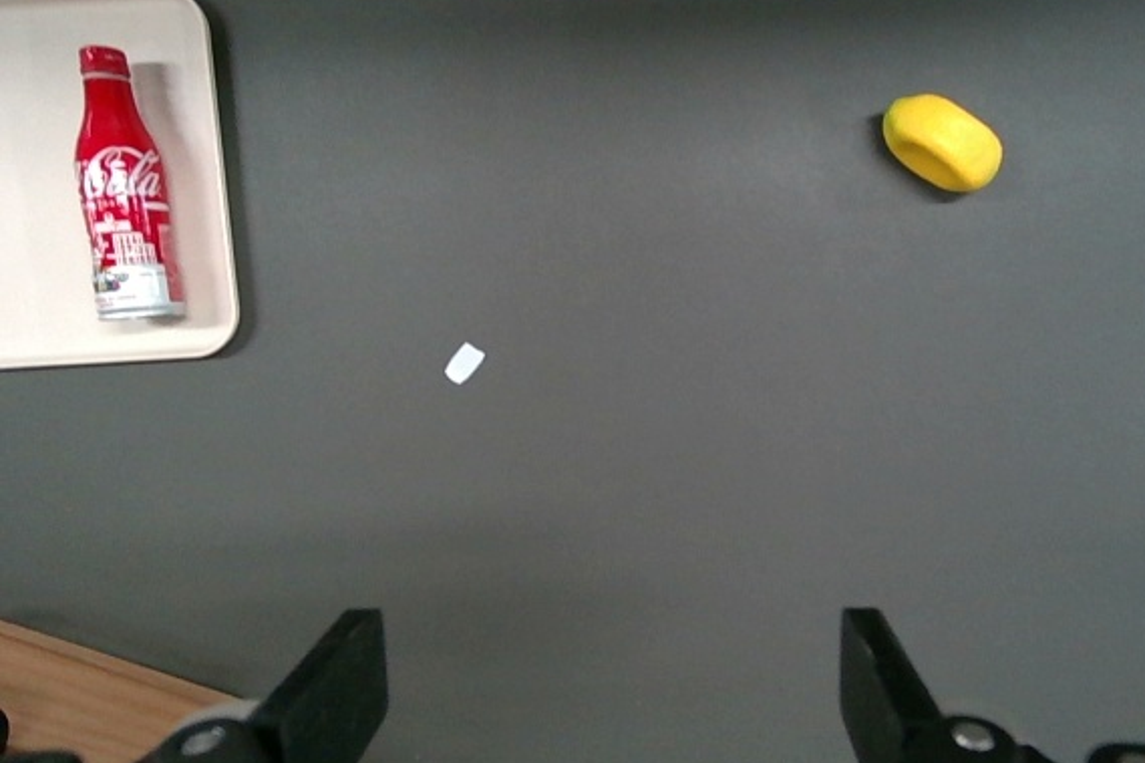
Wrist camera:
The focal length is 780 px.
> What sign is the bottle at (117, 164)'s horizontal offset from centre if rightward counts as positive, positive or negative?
negative
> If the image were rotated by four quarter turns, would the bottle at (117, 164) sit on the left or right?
left
